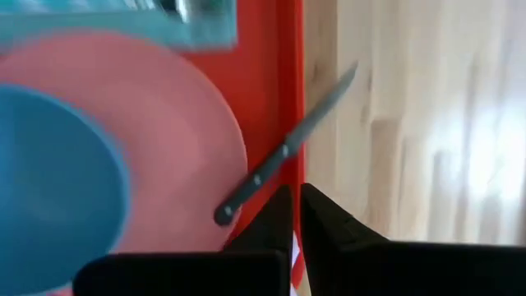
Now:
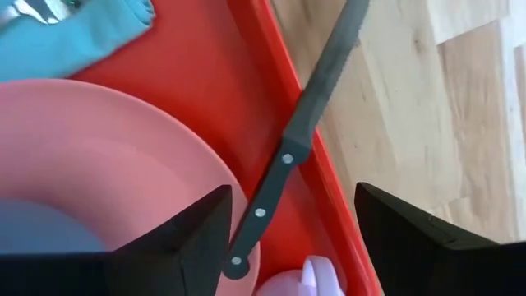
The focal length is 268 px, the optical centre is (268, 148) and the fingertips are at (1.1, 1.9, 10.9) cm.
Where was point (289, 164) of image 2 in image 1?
[285, 154]
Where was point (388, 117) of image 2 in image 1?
[338, 152]
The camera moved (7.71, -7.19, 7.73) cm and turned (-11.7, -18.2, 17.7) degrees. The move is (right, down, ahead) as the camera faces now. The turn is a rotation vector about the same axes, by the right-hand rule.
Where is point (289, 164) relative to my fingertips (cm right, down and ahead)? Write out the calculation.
In image 1: (285, 154)
Lens distortion: small
With the camera's turn undone = (285, 154) rotated by (11.7, 18.2, -17.7) degrees = (368, 77)
Parallax in y = 77 − 164 = -87 px
Pixels from centre = 77 − 148 = -71 px
Depth = (focal length × move down − pixels from centre × move ahead) ÷ parallax = (268 × (-7.19) − (-71) × 7.73) ÷ (-87) = (-1926.92 − (-548.83)) ÷ (-87) = -1378.09 ÷ (-87) = 15.8 cm
Right of the camera = (x − centre x) × depth ÷ focal length = (289 − 268) × 15.8 ÷ 268 = 1.2 cm
Down from the camera = (y − centre y) × depth ÷ focal length = (164 − 148) × 15.8 ÷ 268 = 0.9 cm
Offset = (right, down, depth) − fingertips = (1.2, 0.9, 15.8) − (1.1, 1.9, 10.9) = (0.1, -1.0, 4.9) cm
If I closed now, would that point be between the fingertips? no
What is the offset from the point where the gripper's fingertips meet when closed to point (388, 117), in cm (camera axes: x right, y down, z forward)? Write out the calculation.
In image 1: (338, 152)
Lens distortion: small
With the camera's turn undone = (338, 152) rotated by (11.7, 18.2, -17.7) degrees = (432, 53)
Parallax in y = 53 − 117 = -64 px
Pixels from centre = 53 − 148 = -95 px
Depth = (focal length × move down − pixels from centre × move ahead) ÷ parallax = (268 × (-7.19) − (-95) × 7.73) ÷ (-64) = (-1926.92 − (-734.35)) ÷ (-64) = -1192.57 ÷ (-64) = 18.6 cm
Right of the camera = (x − centre x) × depth ÷ focal length = (388 − 268) × 18.6 ÷ 268 = 8.3 cm
Down from the camera = (y − centre y) × depth ÷ focal length = (117 − 148) × 18.6 ÷ 268 = -2.2 cm
Offset = (right, down, depth) − fingertips = (8.3, -2.2, 18.6) − (1.1, 1.9, 10.9) = (7.2, -4.1, 7.7) cm
If I closed now, would that point be between the fingertips? no
